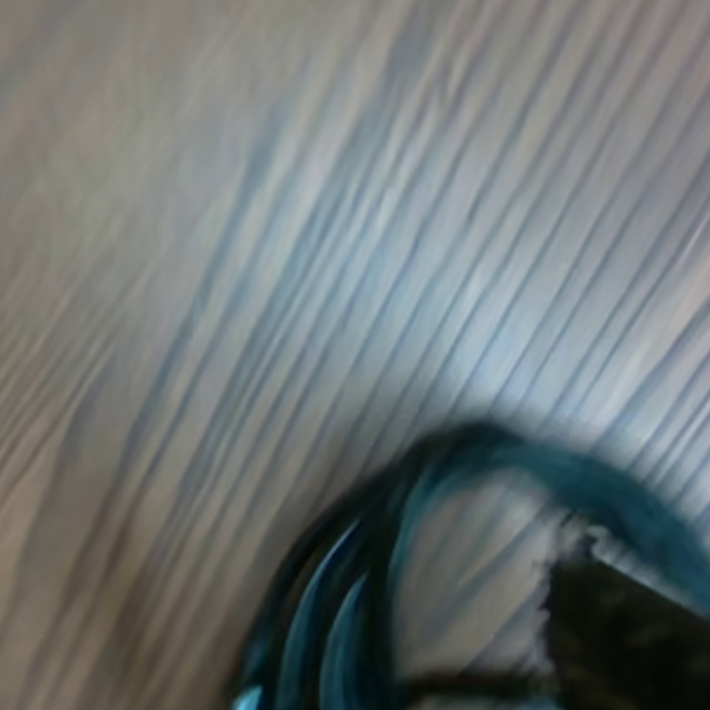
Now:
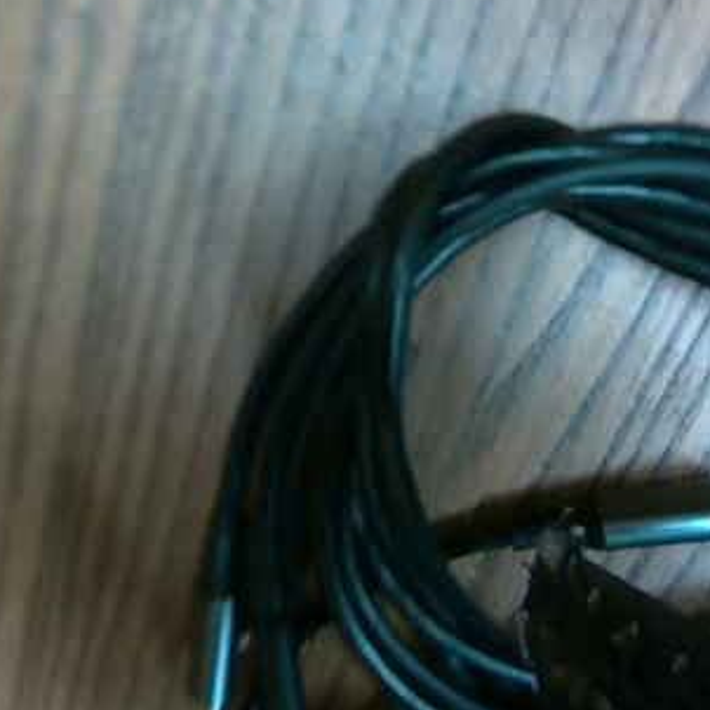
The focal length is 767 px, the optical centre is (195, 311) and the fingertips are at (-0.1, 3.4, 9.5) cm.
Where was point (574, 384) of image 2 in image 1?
[507, 602]
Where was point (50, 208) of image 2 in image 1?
[182, 393]
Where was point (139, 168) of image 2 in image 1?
[250, 383]
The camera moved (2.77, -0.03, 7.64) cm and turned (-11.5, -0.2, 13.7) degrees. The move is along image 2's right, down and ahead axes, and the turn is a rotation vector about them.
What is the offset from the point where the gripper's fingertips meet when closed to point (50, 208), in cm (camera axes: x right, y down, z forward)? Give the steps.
Match in image 1: (182, 393)
Lens distortion: small
With the camera's turn undone = (182, 393) rotated by (11.5, 0.2, -13.7) degrees = (186, 240)
Parallax in x = 186 − 50 = 136 px
Pixels from centre = 186 − 195 = -9 px
Depth = (focal length × move right − pixels from centre × move ahead) / parallax = (767 × 2.77 − (-9) × 7.64) / 136 = (2124.59 − (-68.76)) / 136 = 2193.35 / 136 = 16.1 cm
Right of the camera = (x − centre x) × depth / focal length = (50 − 195) × 16.1 / 767 = -3.0 cm
Down from the camera = (y − centre y) × depth / focal length = (208 − 311) × 16.1 / 767 = -2.2 cm
From the fingertips = (right, down, depth) − fingertips = (-3.0, -2.2, 16.1) − (-0.1, 3.4, 9.5) = (-2.9, -5.6, 6.6) cm
Between the fingers? no
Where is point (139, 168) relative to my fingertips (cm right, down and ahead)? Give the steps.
Match in image 1: (250, 383)
Lens distortion: small
With the camera's turn undone = (250, 383) rotated by (11.5, 0.2, -13.7) degrees = (250, 214)
Parallax in x = 250 − 139 = 111 px
Pixels from centre = 250 − 195 = 55 px
Depth = (focal length × move right − pixels from centre × move ahead) / parallax = (767 × 2.77 − 55 × 7.64) / 111 = (2124.59 − 420.2) / 111 = 1704.39 / 111 = 15.4 cm
Right of the camera = (x − centre x) × depth / focal length = (139 − 195) × 15.4 / 767 = -1.1 cm
Down from the camera = (y − centre y) × depth / focal length = (168 − 311) × 15.4 / 767 = -2.9 cm
From the fingertips = (right, down, depth) − fingertips = (-1.1, -2.9, 15.4) − (-0.1, 3.4, 9.5) = (-1.0, -6.3, 5.9) cm
Between the fingers? no
